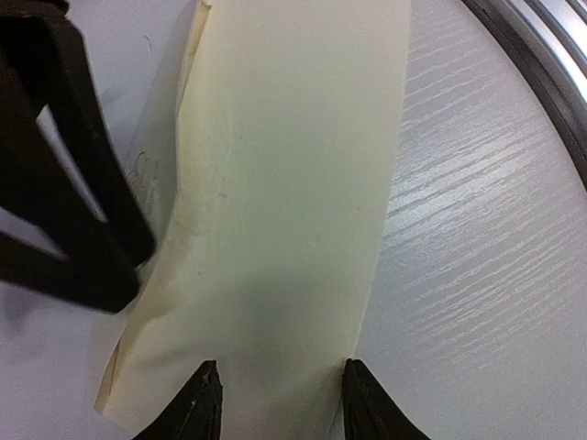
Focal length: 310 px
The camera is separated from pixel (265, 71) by 0.116 m.
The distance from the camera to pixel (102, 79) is 0.139 m.
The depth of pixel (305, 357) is 0.098 m.
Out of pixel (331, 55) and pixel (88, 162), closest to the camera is pixel (88, 162).
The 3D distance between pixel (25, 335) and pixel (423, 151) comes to 0.222 m.
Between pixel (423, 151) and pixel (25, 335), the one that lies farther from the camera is pixel (25, 335).
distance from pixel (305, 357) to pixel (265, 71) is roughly 0.108 m
